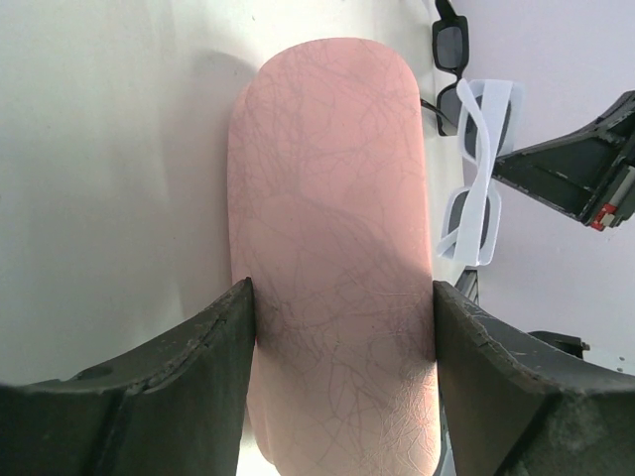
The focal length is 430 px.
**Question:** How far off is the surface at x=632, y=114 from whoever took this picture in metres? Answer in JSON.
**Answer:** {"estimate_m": 0.278}

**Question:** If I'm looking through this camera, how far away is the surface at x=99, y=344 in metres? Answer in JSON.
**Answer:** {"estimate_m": 0.124}

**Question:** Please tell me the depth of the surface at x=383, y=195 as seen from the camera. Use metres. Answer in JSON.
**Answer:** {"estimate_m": 0.130}

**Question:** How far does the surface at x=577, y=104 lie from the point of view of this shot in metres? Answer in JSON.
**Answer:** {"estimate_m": 0.673}

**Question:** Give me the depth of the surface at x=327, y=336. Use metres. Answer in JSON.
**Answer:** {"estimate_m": 0.128}

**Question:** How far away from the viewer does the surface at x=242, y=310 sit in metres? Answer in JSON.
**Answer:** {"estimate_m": 0.125}

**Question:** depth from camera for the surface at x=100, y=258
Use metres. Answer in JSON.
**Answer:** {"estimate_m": 0.126}

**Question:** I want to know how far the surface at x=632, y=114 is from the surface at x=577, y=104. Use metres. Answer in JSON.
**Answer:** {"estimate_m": 0.468}

